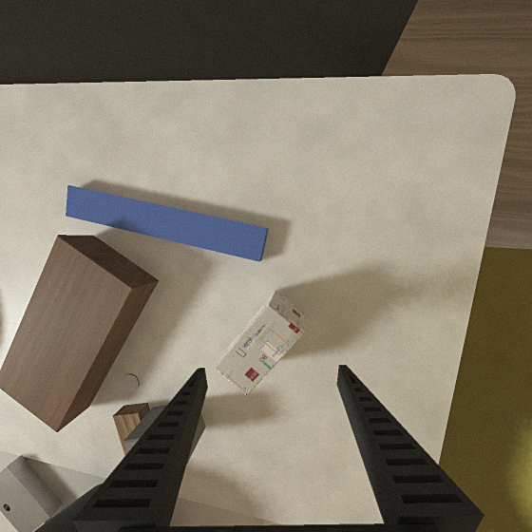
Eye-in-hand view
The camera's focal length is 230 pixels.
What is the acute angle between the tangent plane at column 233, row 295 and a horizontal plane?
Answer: 0°
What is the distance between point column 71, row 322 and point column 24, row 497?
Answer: 0.264 metres
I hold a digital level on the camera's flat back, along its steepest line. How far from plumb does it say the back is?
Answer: 78°
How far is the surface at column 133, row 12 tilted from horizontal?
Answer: 90°
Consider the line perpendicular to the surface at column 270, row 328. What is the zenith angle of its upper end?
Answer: 0°
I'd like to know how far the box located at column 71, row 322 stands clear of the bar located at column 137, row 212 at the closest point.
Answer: 0.014 metres
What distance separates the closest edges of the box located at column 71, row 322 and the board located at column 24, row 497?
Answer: 0.126 metres
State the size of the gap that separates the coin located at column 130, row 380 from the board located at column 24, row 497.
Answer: 0.190 metres
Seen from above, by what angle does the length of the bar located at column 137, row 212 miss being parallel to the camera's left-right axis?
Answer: 12°
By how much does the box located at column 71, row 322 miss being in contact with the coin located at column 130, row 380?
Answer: 0.017 metres
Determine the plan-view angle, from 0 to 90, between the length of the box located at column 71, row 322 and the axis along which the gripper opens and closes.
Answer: 56°
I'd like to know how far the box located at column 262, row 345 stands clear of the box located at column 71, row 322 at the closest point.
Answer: 0.093 metres
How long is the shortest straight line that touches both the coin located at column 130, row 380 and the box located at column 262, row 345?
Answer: 0.115 metres
